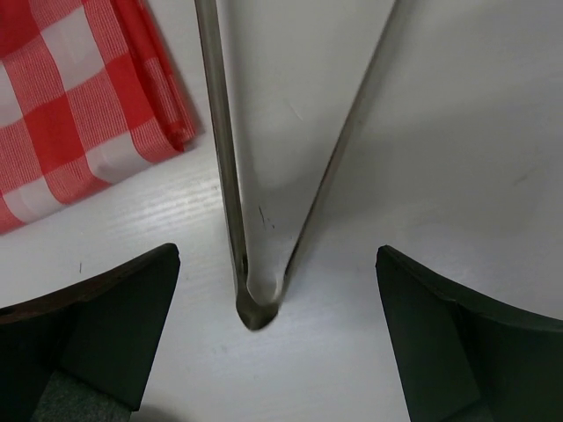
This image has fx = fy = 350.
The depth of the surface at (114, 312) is 10cm.
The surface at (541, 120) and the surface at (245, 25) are 14cm apart.
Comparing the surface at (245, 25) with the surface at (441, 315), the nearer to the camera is the surface at (441, 315).
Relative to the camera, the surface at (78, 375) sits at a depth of 8cm.
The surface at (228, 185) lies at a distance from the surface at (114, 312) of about 9cm.
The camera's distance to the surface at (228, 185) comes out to 17cm.
